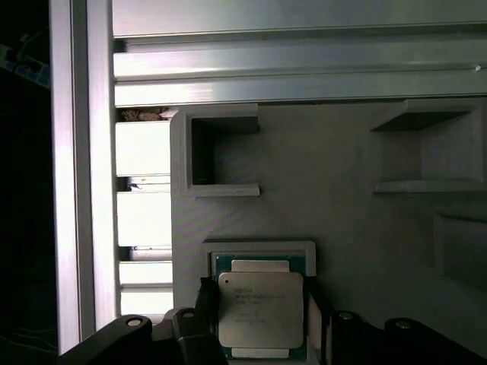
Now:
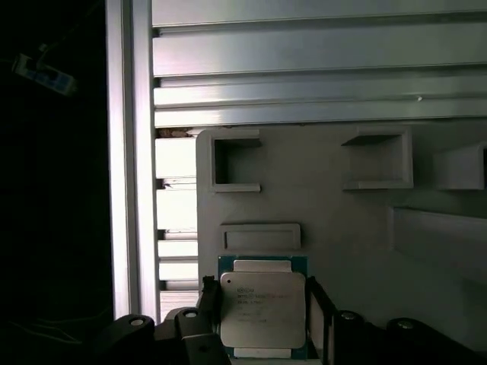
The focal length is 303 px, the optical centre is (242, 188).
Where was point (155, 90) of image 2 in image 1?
[116, 55]
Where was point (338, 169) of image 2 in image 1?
[366, 164]
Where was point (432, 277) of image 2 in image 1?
out of view
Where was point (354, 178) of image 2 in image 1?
[388, 176]
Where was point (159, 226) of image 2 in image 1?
[121, 243]
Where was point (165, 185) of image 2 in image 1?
[131, 186]
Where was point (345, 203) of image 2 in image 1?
[377, 211]
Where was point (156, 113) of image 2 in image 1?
[117, 88]
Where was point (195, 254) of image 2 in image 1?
[169, 280]
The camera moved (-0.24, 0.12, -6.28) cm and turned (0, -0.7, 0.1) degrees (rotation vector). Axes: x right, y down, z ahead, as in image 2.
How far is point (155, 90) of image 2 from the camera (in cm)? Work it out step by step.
Same point in image 1: (116, 55)
Lens distortion: small
With the camera's turn undone = (116, 55) rotated by (0, 0.7, -0.1) degrees = (120, 56)
Parallax in x = 120 - 155 = -35 px
Pixels from centre = 120 - 242 = -122 px
Depth = (focal length * move right - pixels from centre * move ahead) / parallax = (303 * (-0.24) - (-122) * (-6.28)) / (-35) = (-72.72 - 766.16) / (-35) = -838.88 / (-35) = 24.0 cm
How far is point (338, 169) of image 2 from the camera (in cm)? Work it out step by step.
Same point in image 1: (366, 164)
Lens distortion: small
With the camera's turn undone = (366, 164) rotated by (0, 0.7, -0.1) degrees = (370, 164)
Parallax in x = 370 - 338 = 32 px
Pixels from centre = 370 - 242 = 128 px
Depth = (focal length * move right - pixels from centre * move ahead) / parallax = (303 * (-0.24) - 128 * (-6.28)) / 32 = (-72.72 - (-803.84)) / 32 = 731.12 / 32 = 22.8 cm
